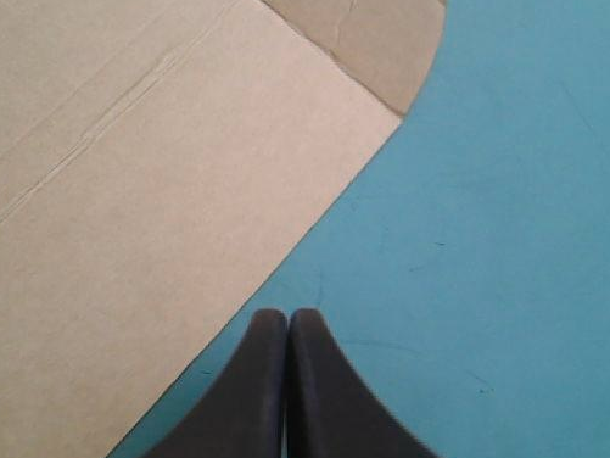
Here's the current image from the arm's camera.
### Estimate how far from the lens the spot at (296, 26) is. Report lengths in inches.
Approximately 11.5 in.

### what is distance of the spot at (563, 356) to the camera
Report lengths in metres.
0.274 m from the camera.

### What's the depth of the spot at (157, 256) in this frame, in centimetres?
It's roughly 25.3 cm from the lens.

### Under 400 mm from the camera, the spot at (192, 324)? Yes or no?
yes

